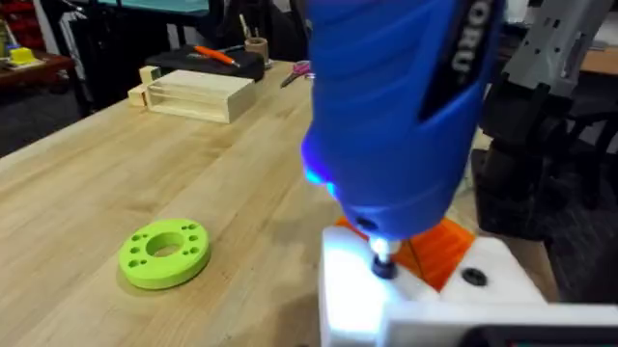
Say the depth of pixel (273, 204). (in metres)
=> roughly 0.458m
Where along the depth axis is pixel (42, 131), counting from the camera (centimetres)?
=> roughly 240.2cm
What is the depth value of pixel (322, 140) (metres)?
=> roughly 0.120m
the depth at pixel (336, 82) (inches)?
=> roughly 4.3in
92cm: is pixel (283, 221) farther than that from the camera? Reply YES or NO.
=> NO
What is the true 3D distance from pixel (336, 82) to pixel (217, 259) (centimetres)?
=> roughly 31.0cm
